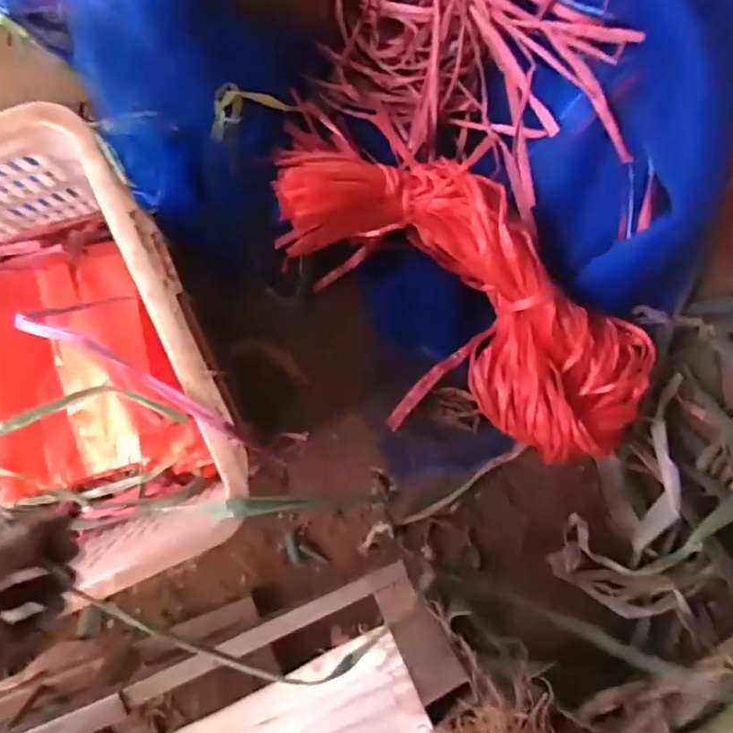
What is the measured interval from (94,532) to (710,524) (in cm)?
78.5

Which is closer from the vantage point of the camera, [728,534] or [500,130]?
[500,130]

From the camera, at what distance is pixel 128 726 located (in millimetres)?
690

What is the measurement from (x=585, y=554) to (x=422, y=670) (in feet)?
1.326

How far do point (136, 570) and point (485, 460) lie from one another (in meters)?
0.482

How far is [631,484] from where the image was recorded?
31.93 inches

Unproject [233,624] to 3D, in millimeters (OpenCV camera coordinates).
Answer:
(-161, 313, 670)

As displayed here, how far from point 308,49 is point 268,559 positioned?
65.3 cm

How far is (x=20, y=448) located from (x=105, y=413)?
0.114 m

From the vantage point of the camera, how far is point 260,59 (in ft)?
2.238

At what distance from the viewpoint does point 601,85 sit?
64.4 cm

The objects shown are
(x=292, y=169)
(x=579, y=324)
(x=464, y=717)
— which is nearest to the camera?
(x=464, y=717)

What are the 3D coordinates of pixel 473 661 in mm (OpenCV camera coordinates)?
(82, 227, 426)

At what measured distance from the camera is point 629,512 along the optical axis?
0.777 meters

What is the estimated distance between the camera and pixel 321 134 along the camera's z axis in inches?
27.93

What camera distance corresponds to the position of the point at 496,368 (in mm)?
713

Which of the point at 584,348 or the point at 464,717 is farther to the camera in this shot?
the point at 584,348

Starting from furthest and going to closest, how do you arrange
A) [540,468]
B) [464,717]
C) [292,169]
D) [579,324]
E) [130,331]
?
[540,468] → [579,324] → [292,169] → [130,331] → [464,717]

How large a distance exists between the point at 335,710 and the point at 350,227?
19.76 inches

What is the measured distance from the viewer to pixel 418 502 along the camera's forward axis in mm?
751

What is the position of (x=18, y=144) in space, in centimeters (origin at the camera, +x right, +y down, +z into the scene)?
(-26.6, -16.9, 42.1)

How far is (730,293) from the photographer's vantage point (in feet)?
2.661

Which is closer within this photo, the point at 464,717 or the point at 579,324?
the point at 464,717
